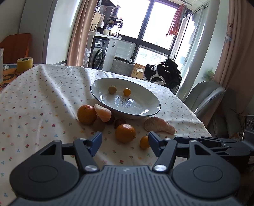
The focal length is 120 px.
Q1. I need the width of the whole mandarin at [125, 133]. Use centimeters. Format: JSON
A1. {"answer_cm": 3.9}

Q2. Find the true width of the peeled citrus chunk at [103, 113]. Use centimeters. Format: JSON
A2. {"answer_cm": 2.1}

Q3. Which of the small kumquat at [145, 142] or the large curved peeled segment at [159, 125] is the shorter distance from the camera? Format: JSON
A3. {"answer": "small kumquat"}

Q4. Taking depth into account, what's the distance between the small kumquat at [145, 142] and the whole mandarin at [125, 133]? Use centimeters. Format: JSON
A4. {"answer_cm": 4.5}

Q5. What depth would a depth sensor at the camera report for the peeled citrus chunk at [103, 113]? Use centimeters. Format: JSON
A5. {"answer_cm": 20.5}

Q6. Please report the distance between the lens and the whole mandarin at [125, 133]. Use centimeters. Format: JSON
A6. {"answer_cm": 21.5}

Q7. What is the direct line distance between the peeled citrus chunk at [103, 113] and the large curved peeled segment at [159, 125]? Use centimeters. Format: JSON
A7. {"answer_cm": 15.8}

